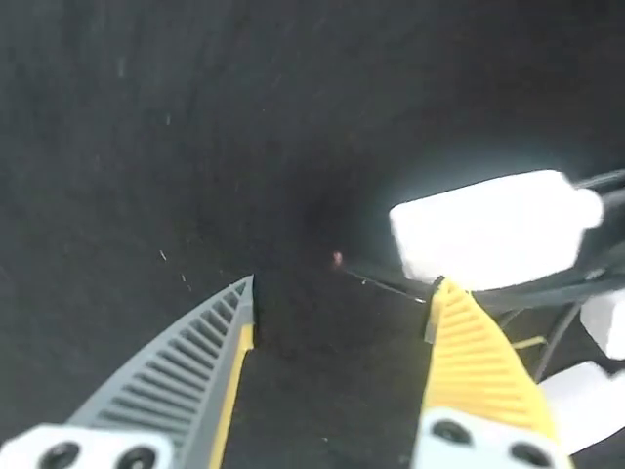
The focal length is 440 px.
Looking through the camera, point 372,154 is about 12 cm away.
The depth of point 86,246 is 14 cm.
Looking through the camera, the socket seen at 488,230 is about 12 cm away.
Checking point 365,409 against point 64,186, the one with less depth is point 64,186.
